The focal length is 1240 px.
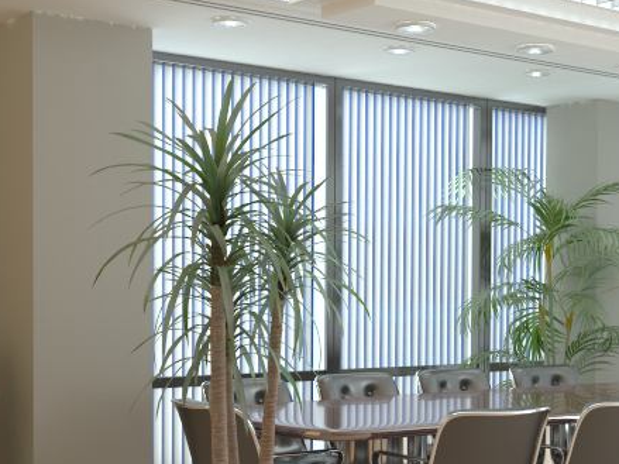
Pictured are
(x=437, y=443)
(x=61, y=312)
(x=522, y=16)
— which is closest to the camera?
(x=437, y=443)

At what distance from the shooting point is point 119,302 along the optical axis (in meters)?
7.85

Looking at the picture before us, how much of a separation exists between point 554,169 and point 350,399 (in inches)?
171

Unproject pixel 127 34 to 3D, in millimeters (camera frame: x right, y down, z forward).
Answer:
(-1125, -1219, 7962)

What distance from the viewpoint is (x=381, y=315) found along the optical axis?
10101 millimetres

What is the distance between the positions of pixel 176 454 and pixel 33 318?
1886 mm

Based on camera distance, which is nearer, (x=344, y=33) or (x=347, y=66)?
(x=344, y=33)

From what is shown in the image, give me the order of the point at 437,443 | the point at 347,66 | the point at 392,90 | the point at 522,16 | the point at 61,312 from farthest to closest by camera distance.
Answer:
the point at 392,90, the point at 347,66, the point at 61,312, the point at 522,16, the point at 437,443

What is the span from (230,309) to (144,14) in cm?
447

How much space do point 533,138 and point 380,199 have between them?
1.88m

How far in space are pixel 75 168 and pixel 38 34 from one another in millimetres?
810

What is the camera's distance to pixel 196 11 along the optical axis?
24.8ft

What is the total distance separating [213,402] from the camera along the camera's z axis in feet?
12.7

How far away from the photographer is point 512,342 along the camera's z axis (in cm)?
1002

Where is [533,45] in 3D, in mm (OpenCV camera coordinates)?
(1323, -1092, 7362)

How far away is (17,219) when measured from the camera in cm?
773

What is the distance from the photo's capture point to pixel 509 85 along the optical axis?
32.7ft

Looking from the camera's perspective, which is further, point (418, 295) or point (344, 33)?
point (418, 295)

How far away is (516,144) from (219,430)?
764 centimetres

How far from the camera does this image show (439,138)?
10.5m

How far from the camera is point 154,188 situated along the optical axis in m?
8.87

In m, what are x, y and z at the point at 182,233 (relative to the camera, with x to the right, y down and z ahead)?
(-0.91, 0.02, 9.06)

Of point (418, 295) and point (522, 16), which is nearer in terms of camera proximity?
point (522, 16)
